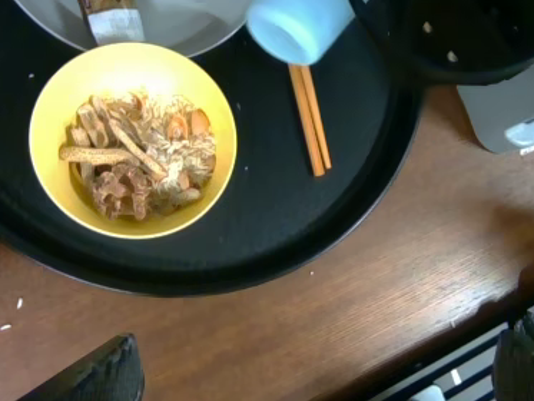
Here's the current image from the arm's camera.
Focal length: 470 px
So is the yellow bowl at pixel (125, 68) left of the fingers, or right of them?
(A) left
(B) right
A

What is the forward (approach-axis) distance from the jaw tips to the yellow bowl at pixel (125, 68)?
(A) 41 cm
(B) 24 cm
B

